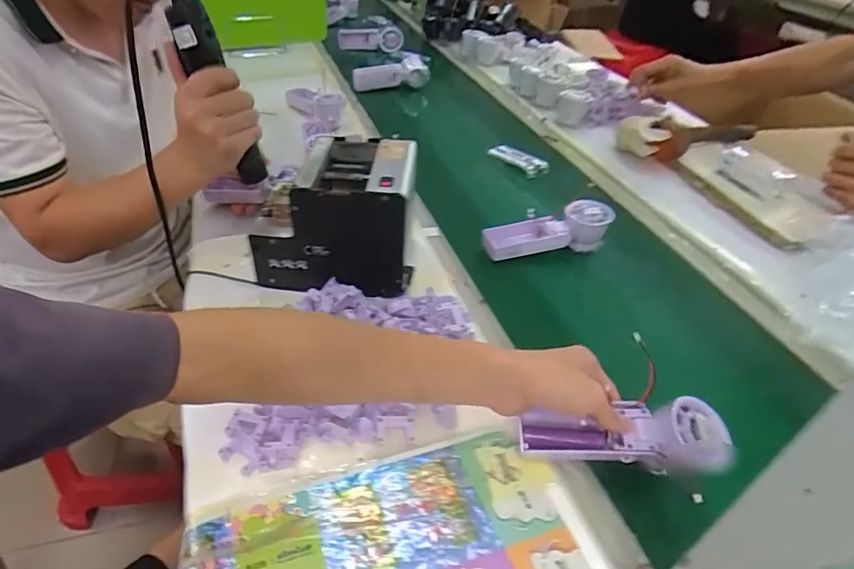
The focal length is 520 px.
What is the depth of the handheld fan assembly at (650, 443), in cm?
42.5
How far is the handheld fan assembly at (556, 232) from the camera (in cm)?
71.9
